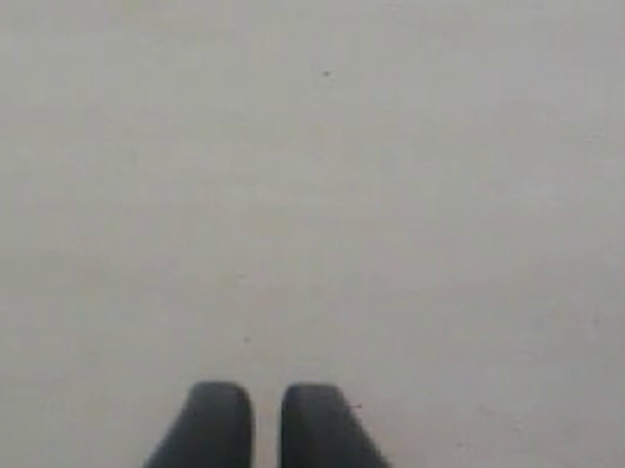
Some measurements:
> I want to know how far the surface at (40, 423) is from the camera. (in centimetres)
~36.8 centimetres
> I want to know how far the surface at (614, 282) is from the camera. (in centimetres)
~43.9 centimetres
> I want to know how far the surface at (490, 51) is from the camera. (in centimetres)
~58.3 centimetres
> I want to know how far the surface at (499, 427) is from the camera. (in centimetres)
~37.6 centimetres
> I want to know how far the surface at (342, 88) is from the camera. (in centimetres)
~54.7 centimetres
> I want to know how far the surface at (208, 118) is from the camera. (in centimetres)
~52.1 centimetres
